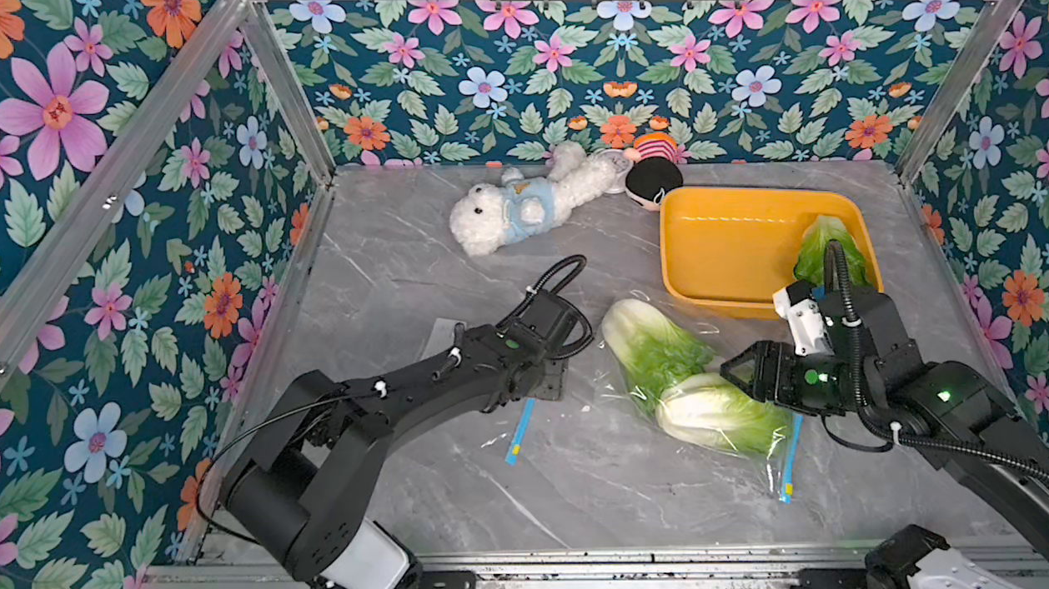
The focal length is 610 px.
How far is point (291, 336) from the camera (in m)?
1.009
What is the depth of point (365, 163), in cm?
125.1
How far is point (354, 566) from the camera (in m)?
0.559
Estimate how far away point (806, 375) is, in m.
0.646
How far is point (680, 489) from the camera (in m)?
0.842
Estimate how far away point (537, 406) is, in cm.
91.8
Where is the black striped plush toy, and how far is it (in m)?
(654, 169), 1.134 m
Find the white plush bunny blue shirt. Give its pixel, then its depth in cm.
(484, 218), 104.0 cm
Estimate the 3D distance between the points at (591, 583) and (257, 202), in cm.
80.2
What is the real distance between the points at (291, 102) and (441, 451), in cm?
67.5
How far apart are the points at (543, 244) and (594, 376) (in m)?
0.296
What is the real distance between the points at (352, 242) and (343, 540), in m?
0.730
